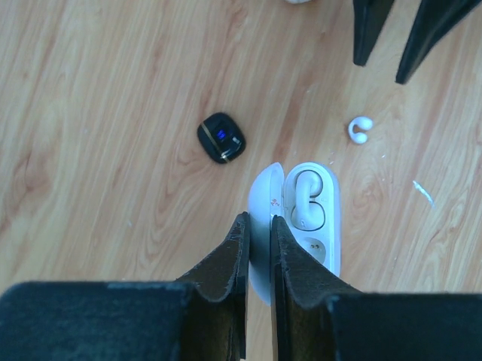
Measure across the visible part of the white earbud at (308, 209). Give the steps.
True size ≈ 2.7 cm
Edges: (308, 171), (308, 230)
Apparent size = 230 − 171 = 59 px
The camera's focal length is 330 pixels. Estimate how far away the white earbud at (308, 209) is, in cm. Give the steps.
Depth = focal length × true size ÷ apparent size = 330 × 2.7 ÷ 59 = 15.1 cm
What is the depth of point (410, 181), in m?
0.337
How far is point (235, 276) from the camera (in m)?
0.082
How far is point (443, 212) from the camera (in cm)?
33.1
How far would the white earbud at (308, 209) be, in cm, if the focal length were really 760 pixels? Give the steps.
Depth = focal length × true size ÷ apparent size = 760 × 2.7 ÷ 59 = 34.8 cm
